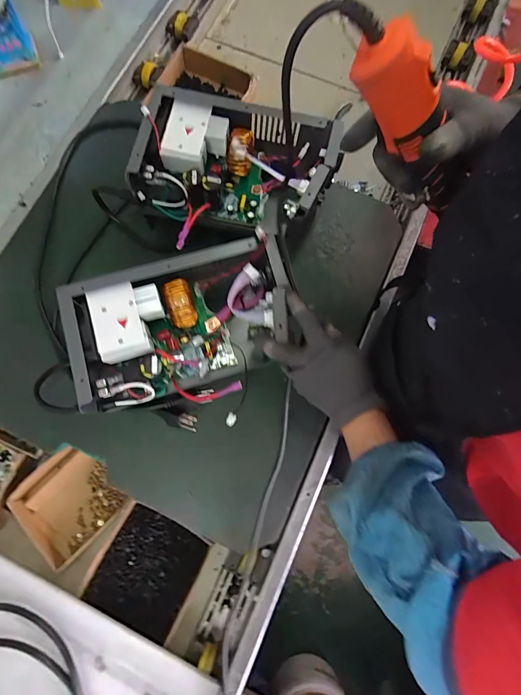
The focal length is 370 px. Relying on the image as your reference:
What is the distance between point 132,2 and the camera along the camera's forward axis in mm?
653

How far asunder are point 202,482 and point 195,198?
0.39 metres

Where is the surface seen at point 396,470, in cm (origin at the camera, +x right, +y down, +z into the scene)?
(12.0, 10.8, 34.3)

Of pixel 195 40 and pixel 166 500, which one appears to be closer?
pixel 166 500

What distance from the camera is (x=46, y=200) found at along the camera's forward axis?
583 mm

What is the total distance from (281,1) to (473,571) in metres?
1.07

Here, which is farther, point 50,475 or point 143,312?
point 50,475

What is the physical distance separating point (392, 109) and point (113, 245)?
471 mm

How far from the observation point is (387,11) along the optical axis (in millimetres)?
847

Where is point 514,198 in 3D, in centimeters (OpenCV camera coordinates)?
(12.5, -7.4, 18.2)

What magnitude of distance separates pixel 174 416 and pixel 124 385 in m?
0.13

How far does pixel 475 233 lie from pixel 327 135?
1.163 ft

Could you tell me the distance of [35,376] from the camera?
590 millimetres

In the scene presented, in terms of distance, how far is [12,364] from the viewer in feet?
1.90

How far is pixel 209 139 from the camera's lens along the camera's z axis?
48.0 cm

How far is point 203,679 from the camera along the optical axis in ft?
1.69

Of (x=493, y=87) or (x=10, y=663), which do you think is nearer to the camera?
(x=10, y=663)

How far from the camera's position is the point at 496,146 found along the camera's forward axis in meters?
0.20

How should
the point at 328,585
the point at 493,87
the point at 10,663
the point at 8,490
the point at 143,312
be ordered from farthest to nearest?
the point at 328,585, the point at 493,87, the point at 8,490, the point at 10,663, the point at 143,312

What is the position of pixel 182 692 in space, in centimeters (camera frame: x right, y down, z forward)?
(-10.2, 44.2, 50.8)

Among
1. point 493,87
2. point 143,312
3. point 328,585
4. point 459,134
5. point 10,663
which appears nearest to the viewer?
point 459,134

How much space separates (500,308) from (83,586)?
0.64 meters

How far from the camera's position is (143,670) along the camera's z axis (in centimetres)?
51.2
